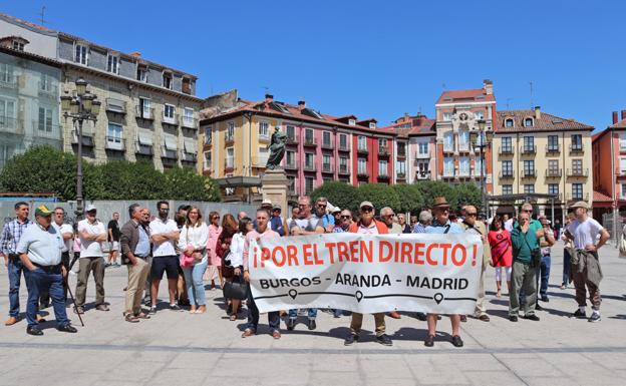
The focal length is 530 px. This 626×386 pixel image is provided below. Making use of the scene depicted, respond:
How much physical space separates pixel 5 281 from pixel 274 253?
9897mm

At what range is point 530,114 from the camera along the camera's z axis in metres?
65.2

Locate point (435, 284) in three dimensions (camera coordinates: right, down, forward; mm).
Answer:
(1583, 1176, 6836)

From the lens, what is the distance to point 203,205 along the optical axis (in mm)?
28188

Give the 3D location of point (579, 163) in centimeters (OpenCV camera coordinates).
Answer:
(3092, -338, 6159)

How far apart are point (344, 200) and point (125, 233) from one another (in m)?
45.8

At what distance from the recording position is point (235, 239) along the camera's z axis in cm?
793

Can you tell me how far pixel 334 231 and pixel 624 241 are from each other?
5.39 m

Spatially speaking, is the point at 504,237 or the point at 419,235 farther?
the point at 504,237

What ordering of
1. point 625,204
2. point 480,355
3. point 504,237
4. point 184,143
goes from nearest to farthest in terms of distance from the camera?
point 480,355, point 504,237, point 184,143, point 625,204

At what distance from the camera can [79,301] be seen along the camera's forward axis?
903 cm

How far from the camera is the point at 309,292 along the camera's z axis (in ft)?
23.6

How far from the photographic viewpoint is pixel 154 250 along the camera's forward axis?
904 centimetres

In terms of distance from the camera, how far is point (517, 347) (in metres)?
6.57

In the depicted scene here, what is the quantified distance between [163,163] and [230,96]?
14.4 metres

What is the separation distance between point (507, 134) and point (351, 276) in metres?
61.5

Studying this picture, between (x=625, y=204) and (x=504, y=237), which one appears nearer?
(x=504, y=237)

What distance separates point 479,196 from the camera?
60406 mm

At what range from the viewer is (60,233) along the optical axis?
8383 mm

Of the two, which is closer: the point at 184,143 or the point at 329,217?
the point at 329,217

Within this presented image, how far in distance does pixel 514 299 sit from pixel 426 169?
59480mm

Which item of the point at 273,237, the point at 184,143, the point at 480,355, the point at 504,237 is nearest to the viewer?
the point at 480,355

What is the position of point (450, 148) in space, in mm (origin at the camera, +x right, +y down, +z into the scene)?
(16851, -5392, 64812)
